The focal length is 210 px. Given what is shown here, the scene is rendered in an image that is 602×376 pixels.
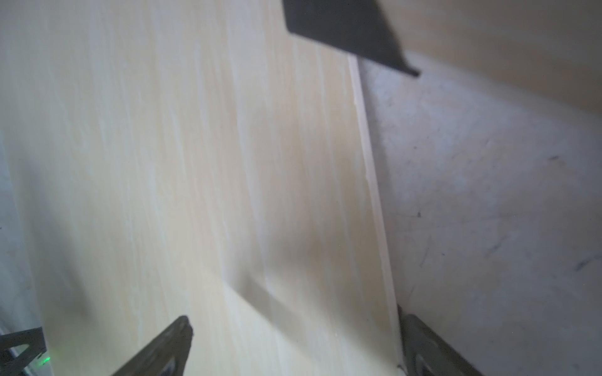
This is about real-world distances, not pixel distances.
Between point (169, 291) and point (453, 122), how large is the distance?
178 mm

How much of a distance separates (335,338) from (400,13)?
13.4 cm

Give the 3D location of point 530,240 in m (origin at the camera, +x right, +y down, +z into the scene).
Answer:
(0.084, 0.013, 0.076)

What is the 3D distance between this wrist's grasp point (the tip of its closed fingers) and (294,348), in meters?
0.03

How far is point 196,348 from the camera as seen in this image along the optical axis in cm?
13.9

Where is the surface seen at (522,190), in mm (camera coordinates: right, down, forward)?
(80, -3, 75)

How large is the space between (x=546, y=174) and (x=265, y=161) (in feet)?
0.35

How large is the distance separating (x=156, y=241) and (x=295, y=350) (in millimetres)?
107

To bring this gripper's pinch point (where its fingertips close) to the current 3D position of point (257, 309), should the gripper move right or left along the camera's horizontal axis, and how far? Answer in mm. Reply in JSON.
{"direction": "left", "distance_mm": 23}

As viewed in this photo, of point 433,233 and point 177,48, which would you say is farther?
point 177,48

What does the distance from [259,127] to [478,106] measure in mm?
88

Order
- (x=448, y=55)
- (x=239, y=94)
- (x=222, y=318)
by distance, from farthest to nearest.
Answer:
(x=222, y=318) > (x=239, y=94) > (x=448, y=55)

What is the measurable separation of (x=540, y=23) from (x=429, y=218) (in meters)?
0.07

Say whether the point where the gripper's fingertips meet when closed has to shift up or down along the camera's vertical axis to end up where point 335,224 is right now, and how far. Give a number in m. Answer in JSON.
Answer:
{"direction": "up", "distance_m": 0.040}

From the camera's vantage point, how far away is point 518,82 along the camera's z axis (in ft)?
0.23

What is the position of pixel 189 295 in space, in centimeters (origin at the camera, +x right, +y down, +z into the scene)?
(-6.8, 5.7, 13.4)

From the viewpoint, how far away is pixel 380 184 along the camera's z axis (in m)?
0.09

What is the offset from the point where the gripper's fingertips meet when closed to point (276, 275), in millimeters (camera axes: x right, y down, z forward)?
(-12, -13, 17)

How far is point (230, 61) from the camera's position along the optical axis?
10.4 cm

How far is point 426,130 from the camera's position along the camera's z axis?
82 millimetres

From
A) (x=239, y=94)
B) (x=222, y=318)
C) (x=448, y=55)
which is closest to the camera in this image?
(x=448, y=55)

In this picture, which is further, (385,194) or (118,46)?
(118,46)

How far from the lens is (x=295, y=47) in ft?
0.30

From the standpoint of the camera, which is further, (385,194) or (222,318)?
(222,318)

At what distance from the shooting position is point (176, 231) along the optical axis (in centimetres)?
13.1

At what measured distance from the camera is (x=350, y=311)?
102 mm

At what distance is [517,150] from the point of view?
0.07 metres
